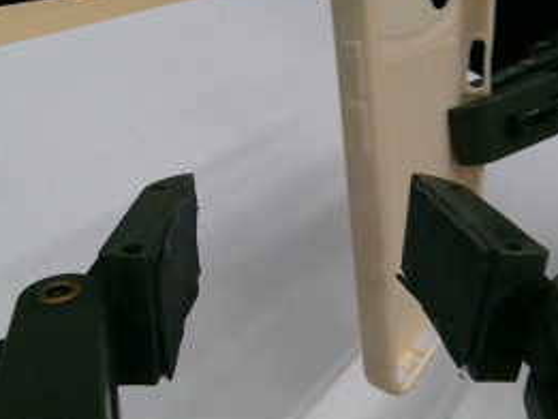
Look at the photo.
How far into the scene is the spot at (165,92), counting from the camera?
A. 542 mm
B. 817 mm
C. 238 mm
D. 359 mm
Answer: D.
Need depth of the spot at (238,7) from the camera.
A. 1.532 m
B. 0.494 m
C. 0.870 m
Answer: B.
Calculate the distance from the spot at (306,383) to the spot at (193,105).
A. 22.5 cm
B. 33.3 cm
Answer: A.
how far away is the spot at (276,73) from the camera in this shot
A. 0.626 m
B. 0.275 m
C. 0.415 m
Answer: C.
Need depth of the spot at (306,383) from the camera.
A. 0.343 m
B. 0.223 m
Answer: B.
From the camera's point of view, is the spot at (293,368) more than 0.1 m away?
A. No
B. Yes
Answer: B.
